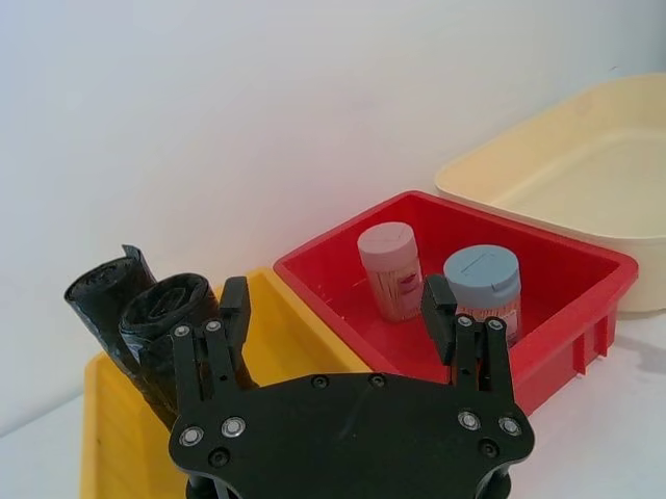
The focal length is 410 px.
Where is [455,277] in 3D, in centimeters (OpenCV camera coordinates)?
(8.3, 1.6, 28.1)

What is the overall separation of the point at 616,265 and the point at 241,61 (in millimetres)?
362

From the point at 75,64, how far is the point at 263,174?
188mm

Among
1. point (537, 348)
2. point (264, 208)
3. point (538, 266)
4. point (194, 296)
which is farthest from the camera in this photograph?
point (264, 208)

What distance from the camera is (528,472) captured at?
0.24m

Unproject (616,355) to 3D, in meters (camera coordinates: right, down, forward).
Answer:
(0.203, 0.072, 0.291)

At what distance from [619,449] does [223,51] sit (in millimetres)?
437

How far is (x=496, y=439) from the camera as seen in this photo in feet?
0.33

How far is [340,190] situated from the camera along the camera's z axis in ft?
1.60

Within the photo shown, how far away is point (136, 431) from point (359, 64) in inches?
16.69

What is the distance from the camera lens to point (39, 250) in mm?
373

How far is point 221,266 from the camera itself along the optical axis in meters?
0.45

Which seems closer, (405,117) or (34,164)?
(34,164)

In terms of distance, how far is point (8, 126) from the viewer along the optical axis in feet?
1.09

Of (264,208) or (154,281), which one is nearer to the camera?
(154,281)

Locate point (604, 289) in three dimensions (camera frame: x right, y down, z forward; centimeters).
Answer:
(17.0, 2.2, 25.6)

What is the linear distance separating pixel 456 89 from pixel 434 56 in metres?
0.05

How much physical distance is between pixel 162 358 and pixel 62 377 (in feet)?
1.04

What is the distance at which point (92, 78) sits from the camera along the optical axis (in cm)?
34.8

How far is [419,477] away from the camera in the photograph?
90mm

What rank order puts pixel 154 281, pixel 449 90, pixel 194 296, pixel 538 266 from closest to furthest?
pixel 194 296, pixel 154 281, pixel 538 266, pixel 449 90

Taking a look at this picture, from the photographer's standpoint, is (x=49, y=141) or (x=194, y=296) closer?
(x=194, y=296)

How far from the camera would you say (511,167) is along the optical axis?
1.652 ft
